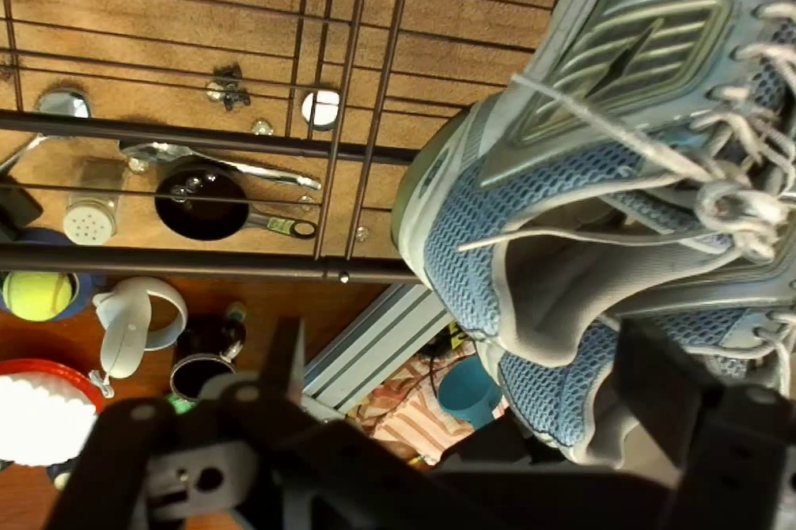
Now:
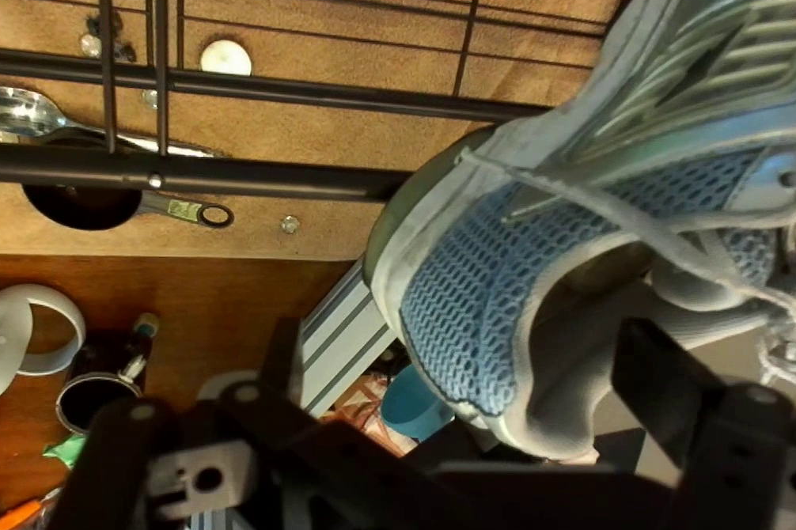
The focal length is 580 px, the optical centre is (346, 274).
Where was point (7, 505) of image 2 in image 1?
hidden
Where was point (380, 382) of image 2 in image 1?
[424, 362]
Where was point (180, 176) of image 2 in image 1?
[359, 272]
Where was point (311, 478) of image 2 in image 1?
on the gripper
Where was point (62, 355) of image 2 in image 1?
[167, 333]
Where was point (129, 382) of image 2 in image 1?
[228, 362]
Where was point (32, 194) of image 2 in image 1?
[158, 208]
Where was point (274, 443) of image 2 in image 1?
on the gripper
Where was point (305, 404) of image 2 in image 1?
[361, 380]
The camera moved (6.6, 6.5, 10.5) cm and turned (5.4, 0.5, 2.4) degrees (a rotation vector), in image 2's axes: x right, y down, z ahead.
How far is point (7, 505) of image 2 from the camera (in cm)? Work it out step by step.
Match in image 1: hidden, so can't triangulate
Estimated depth ~ 66.7 cm
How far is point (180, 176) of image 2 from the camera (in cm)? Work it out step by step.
Match in image 1: (359, 272)
Lens distortion: small
With the camera's turn undone = (359, 272) rotated by (-5.4, -0.5, -2.4) degrees = (355, 326)
Disparity in x = 355 - 180 = 175 px
Pixels from centre = 355 - 346 = 9 px
Depth = (focal length * move right - pixels from centre * move ahead) / disparity = (580 * 6.6 - 9 * 10.5) / 175 = (3828 - 94.5) / 175 = 3733.5 / 175 = 21.3 cm
